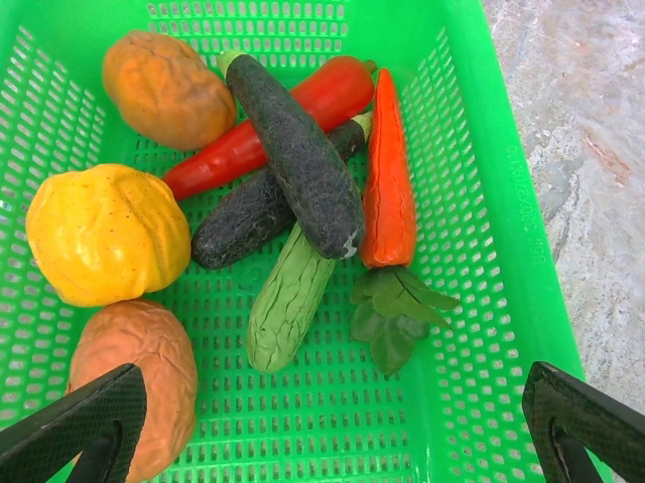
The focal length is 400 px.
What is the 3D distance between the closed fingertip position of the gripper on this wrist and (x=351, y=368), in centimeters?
14.4

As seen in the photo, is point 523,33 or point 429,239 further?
point 523,33

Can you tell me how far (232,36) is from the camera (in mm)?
272

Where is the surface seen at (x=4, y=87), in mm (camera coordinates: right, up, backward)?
(-160, 77, -194)

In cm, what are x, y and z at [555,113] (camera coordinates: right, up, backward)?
(18.5, 10.4, -31.5)

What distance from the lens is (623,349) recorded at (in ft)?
0.823

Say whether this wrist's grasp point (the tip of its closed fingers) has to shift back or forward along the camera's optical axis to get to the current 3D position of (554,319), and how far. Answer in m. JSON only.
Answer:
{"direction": "forward", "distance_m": 0.057}

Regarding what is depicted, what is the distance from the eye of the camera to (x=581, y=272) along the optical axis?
26.8 cm

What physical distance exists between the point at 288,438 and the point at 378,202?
0.144m

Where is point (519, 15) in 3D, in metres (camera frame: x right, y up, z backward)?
(0.175, 0.205, -0.353)

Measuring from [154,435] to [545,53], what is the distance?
400 millimetres

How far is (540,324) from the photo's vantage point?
153 millimetres

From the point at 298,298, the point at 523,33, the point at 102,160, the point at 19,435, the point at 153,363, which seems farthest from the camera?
the point at 523,33

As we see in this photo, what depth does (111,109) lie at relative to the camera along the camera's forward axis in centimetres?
27.0

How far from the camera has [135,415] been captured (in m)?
0.091

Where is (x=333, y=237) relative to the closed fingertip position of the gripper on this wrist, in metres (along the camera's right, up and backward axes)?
(0.001, 0.037, -0.097)

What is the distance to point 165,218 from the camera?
201 millimetres

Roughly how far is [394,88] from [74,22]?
20.5cm

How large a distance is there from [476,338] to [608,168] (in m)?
0.208

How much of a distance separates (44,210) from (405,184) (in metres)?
0.191

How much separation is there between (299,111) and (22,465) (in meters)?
0.193

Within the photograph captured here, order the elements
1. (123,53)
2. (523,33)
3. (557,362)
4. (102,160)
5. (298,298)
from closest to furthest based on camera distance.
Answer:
(557,362)
(298,298)
(123,53)
(102,160)
(523,33)

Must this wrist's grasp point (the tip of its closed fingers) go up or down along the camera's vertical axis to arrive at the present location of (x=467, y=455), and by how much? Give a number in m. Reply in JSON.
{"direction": "down", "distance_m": 0.071}

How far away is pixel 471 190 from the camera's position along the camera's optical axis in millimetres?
197

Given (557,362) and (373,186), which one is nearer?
(557,362)

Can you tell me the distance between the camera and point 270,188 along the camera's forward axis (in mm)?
231

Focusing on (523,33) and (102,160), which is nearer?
(102,160)
